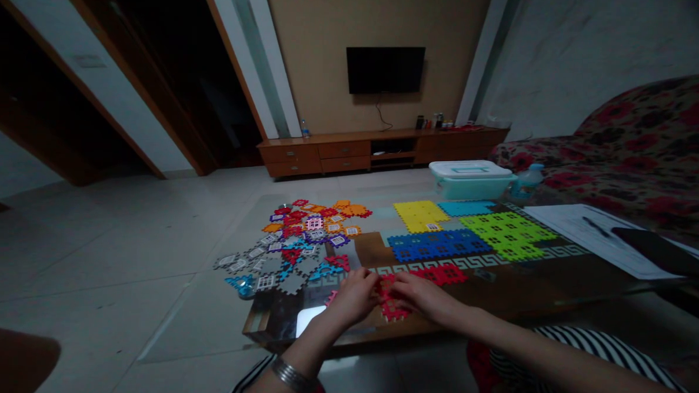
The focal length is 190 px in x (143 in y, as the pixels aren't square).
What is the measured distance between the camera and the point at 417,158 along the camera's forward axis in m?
1.996

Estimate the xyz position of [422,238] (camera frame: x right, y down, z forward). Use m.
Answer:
(0.199, 0.152, 0.501)

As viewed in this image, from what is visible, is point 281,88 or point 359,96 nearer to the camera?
point 281,88

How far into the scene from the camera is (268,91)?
1658 millimetres

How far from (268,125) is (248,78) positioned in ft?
1.542

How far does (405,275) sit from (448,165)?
60.5cm

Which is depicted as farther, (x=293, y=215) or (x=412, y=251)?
(x=293, y=215)

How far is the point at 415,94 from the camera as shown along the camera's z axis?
1961mm

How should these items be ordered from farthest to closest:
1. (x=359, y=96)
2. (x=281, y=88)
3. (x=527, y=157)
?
(x=359, y=96) → (x=281, y=88) → (x=527, y=157)

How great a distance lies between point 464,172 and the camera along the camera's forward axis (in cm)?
66.3

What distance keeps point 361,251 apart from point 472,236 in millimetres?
513

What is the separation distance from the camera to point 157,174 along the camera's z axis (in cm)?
238.2

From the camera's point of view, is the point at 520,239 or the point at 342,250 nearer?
the point at 520,239

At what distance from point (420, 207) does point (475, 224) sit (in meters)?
0.171

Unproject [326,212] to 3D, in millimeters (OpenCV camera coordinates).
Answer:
(-79, 73, 654)

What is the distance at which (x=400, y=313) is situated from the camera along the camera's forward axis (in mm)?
327

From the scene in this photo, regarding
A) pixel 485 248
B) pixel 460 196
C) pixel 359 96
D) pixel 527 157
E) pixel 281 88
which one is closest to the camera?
pixel 485 248

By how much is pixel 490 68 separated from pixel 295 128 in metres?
2.117

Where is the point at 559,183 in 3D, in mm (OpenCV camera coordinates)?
(1065, -91, 898)

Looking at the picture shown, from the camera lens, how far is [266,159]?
5.827 feet

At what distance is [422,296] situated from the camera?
0.932 ft

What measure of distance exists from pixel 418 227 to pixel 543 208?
1.566ft

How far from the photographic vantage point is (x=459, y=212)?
24.03 inches
